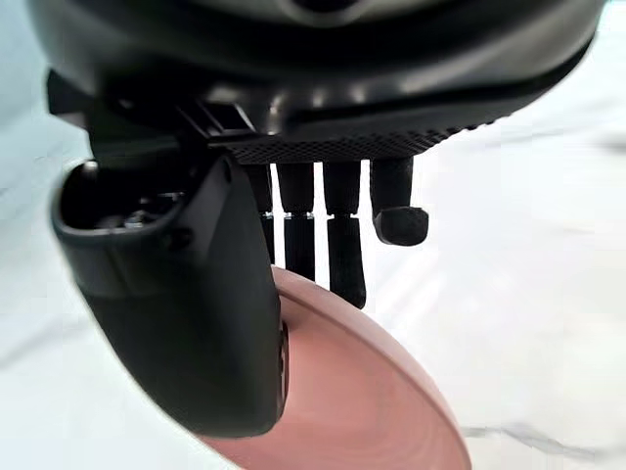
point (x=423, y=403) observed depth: 11.3 cm
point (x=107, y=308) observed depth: 4.7 cm
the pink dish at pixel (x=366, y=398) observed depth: 12.9 cm
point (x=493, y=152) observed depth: 52.8 cm
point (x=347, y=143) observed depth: 9.0 cm
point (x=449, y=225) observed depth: 46.6 cm
